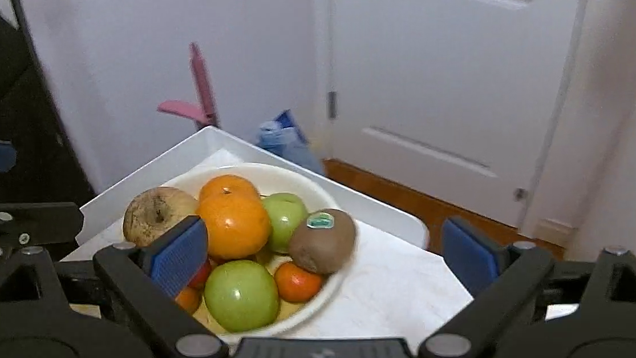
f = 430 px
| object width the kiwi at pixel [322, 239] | 1.8 in |
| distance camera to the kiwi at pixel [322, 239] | 11.7 in |
